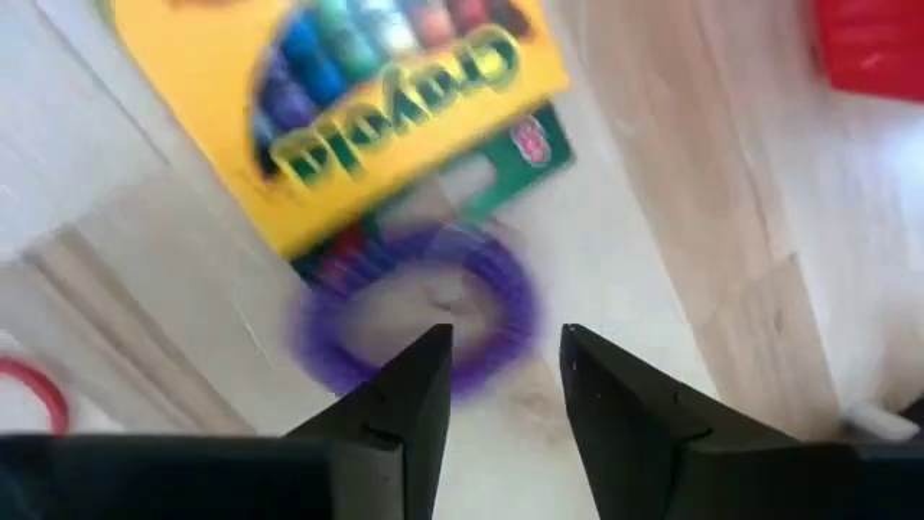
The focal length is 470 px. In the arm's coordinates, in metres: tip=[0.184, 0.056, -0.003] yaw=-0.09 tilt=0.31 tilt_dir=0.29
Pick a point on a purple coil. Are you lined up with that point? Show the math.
Purple coil: pixel (467, 250)
Where the gripper would land: (491, 323)
Error right in the picture: about -0.007 m
Error up in the picture: about 0.019 m
Picture right, in the arm's axes = (cos(yaw), sin(yaw)) = (cos(-0.09), sin(-0.09)) = (0.996, -0.090)
Picture up, in the arm's axes = (-sin(yaw), cos(yaw)) = (0.090, 0.996)
Move = error right * picture right + error up * picture up = -0.007 * (0.996, -0.090) + 0.019 * (0.090, 0.996) = (-0.005, 0.020) m
Goal = tip + move = (0.184, 0.056) + (-0.005, 0.020) = (0.179, 0.076) m
Length of the move = sqrt((-0.005)^2 + 0.020^2) = 0.021 m
Lined up (within 0.02 m)? 0.021 >= 0.02, so no
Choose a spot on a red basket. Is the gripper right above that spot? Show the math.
Red basket: pixel (871, 29)
Where the gripper would land: (491, 323)
Error right in the picture: about 0.093 m
Error up in the picture: about 0.072 m
Picture right, in the arm's axes = (cos(yaw), sin(yaw)) = (cos(-0.09), sin(-0.09)) = (0.996, -0.090)
Picture up, in the arm's axes = (-sin(yaw), cos(yaw)) = (0.090, 0.996)
Move = error right * picture right + error up * picture up = 0.093 * (0.996, -0.090) + 0.072 * (0.090, 0.996) = (0.099, 0.063) m
Goal = tip + move = (0.184, 0.056) + (0.099, 0.063) = (0.283, 0.119) m
Length of the move = sqrt(0.099^2 + 0.063^2) = 0.117 m
Lined up (within 0.02 m)? 0.117 >= 0.02, so no
